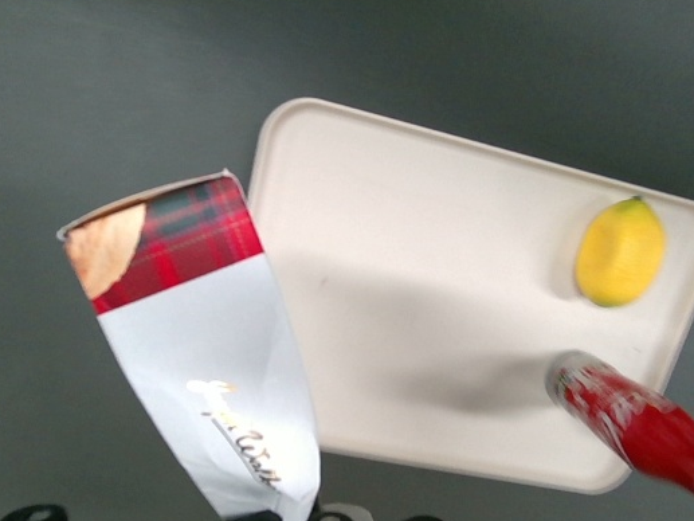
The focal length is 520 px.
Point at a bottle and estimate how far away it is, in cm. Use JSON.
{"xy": [651, 435], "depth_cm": 30.5}
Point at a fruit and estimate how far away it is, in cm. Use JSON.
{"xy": [622, 251], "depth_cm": 38.3}
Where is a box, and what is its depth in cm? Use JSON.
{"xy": [202, 344], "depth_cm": 12.3}
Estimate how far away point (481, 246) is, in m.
0.414
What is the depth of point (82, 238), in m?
0.115
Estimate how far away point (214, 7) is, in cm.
35.7
